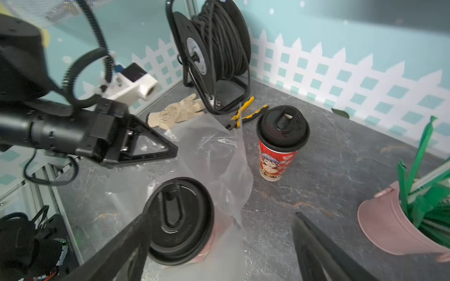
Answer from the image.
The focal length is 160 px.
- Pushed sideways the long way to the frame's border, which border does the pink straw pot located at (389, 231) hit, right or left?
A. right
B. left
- B
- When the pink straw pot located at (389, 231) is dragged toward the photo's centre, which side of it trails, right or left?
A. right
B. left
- A
